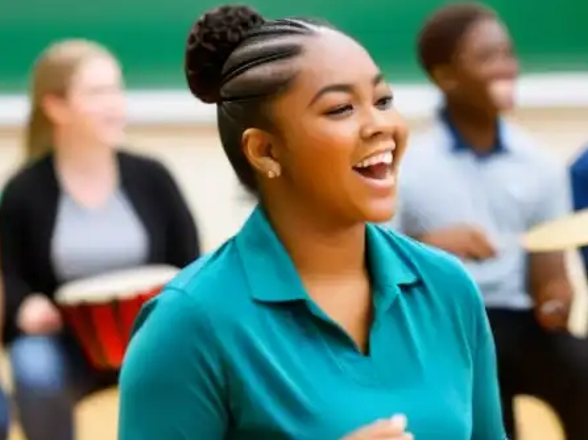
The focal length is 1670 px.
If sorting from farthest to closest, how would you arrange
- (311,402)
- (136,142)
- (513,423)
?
(136,142) > (513,423) > (311,402)

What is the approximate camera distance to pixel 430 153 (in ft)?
12.0

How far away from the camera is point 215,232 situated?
210 inches

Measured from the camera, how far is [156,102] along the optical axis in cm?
521

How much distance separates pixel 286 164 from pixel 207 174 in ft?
11.2

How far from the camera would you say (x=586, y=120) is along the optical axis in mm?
5357

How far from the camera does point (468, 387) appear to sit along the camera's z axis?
6.17ft

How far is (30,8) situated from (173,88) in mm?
499

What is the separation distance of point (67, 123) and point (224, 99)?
221 cm

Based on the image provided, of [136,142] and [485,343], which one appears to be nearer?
[485,343]

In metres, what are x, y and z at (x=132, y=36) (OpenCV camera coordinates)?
(-0.50, -0.57, 5.18)

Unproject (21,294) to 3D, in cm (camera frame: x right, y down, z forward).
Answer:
(-64, 18, 392)

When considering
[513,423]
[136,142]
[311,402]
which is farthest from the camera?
[136,142]

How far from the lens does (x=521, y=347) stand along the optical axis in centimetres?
360

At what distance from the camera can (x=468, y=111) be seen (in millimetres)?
3673

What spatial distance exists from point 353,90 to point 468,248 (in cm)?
169

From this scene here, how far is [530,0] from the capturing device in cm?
531

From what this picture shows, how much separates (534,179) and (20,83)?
2.06 metres

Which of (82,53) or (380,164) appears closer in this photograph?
(380,164)

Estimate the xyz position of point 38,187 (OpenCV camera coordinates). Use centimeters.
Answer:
(-60, -8, 395)

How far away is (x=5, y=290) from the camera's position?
154 inches

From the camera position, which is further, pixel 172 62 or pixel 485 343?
pixel 172 62

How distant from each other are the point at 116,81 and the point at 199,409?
239 centimetres
